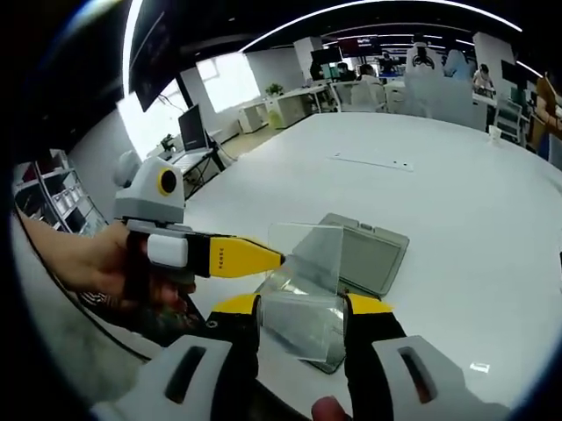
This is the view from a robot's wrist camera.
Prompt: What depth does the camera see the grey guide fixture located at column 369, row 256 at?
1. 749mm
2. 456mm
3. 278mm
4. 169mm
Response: 3

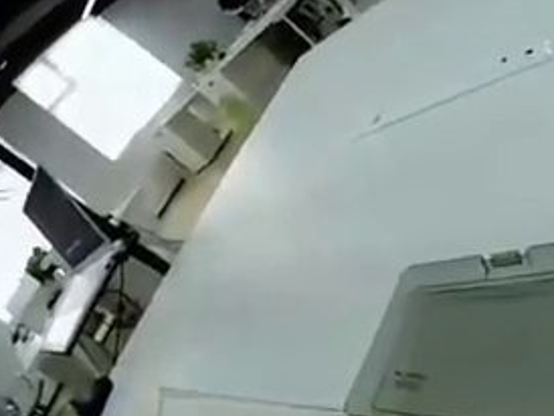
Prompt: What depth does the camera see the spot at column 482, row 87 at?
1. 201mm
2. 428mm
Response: 2

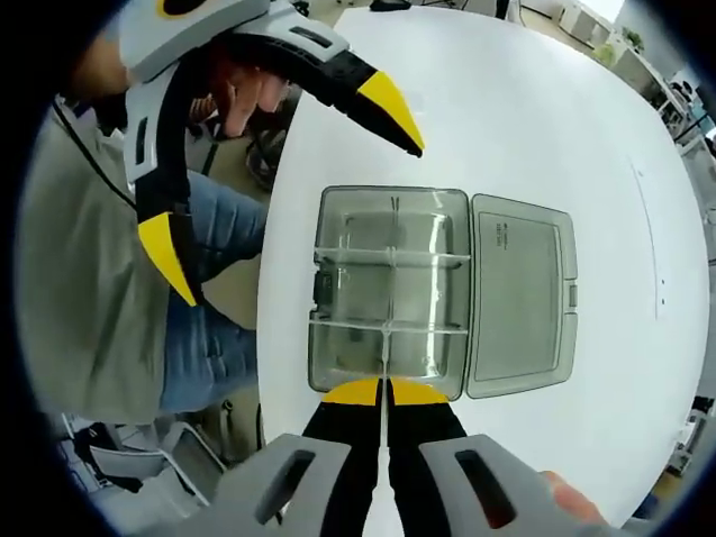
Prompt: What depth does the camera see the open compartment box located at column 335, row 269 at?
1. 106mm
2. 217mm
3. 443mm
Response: 2

